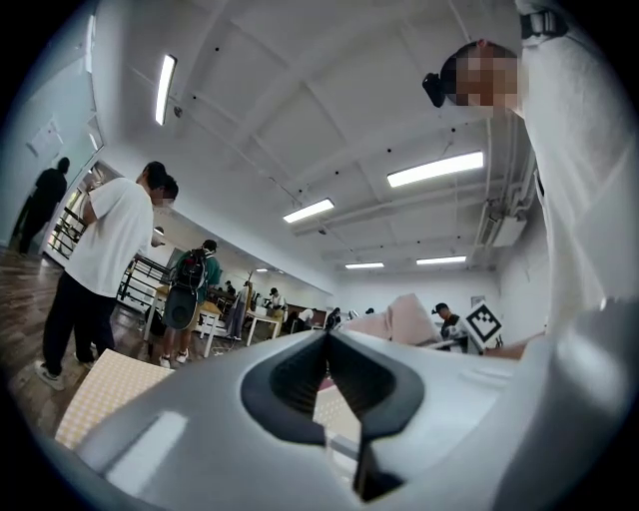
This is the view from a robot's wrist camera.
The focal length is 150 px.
<question>how far away is point (321, 246) from the camera in this shot
a: 1.28 m
b: 4.92 m
c: 2.51 m</question>
<answer>b: 4.92 m</answer>
<question>Is point (311, 168) farther from the camera than point (349, 116)?
a: No
b: Yes</question>
<answer>b: Yes</answer>
<question>Report the depth value at point (356, 139).
a: 2.00 m
b: 1.20 m
c: 3.32 m</question>
<answer>a: 2.00 m</answer>
